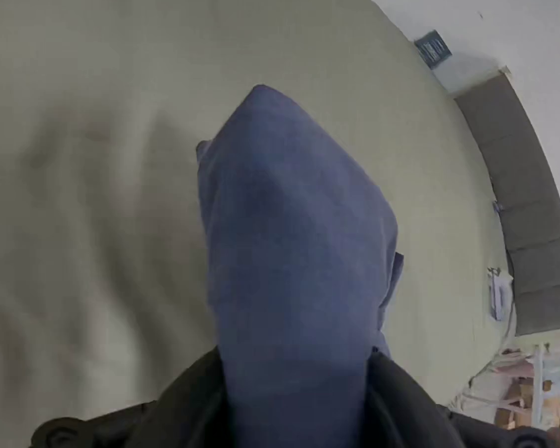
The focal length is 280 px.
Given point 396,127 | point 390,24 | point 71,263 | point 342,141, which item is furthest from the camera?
point 390,24

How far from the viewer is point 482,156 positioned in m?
0.941

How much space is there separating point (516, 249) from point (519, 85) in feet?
3.215

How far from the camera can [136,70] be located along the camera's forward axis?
161 millimetres

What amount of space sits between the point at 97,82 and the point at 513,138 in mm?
1322

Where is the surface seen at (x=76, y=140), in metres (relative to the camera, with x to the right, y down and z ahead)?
(-0.118, -0.047, 0.132)

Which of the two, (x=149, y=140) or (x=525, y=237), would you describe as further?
(x=525, y=237)

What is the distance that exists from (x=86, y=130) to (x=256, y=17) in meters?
0.233

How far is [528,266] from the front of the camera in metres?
0.739

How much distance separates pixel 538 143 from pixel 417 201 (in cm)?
93.8

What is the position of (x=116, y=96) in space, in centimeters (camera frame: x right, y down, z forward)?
(-10.7, -8.1, 15.1)

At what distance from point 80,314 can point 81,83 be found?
0.447ft

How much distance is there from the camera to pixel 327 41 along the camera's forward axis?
1.164 feet

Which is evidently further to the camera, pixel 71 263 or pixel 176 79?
pixel 176 79

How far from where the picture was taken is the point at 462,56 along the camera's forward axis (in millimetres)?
955

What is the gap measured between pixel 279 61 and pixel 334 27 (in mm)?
223

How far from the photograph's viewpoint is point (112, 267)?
13.2cm

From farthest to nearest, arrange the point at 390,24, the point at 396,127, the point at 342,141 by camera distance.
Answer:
the point at 390,24 > the point at 396,127 > the point at 342,141

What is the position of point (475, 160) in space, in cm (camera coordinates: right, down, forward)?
(72.1, -23.6, 85.6)

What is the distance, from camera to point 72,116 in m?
0.131

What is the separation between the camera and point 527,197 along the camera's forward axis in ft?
2.577

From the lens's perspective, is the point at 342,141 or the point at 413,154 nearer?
the point at 342,141

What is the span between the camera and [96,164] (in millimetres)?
138
